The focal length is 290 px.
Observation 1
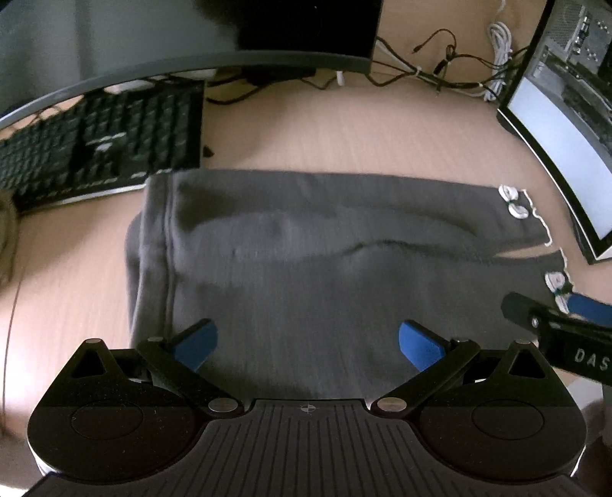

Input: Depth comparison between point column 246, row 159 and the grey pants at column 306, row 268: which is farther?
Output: Point column 246, row 159
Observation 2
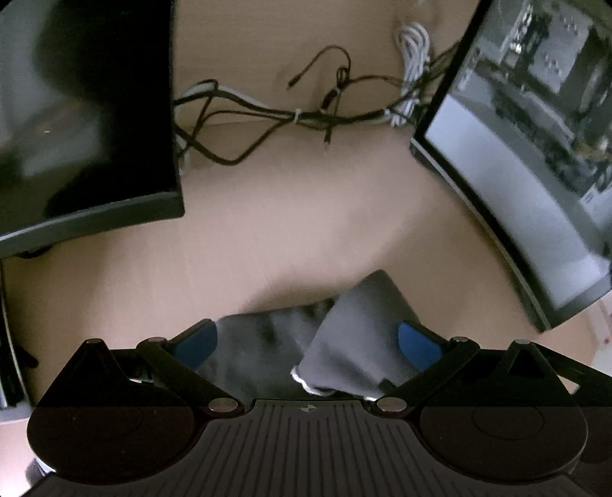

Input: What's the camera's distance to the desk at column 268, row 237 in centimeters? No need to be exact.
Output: Approximately 25 centimetres
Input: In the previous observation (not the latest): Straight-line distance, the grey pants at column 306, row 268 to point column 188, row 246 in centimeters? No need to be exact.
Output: Approximately 9 centimetres
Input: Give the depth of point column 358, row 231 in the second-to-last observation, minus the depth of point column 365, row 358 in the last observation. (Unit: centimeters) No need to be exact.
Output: 7 centimetres
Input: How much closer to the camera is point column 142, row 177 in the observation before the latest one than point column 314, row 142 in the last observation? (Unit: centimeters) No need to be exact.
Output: 12 centimetres
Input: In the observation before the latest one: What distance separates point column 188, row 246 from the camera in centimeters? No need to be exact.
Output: Approximately 19 centimetres
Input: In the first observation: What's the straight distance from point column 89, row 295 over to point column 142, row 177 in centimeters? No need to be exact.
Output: Approximately 12 centimetres
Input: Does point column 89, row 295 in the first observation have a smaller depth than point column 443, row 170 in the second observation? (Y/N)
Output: Y
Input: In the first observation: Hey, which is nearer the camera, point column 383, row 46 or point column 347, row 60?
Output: Point column 347, row 60
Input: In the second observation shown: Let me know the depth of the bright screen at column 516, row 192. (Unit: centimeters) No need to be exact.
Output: Approximately 27 centimetres
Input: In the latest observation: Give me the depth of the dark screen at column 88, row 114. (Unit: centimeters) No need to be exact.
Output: Approximately 8 centimetres
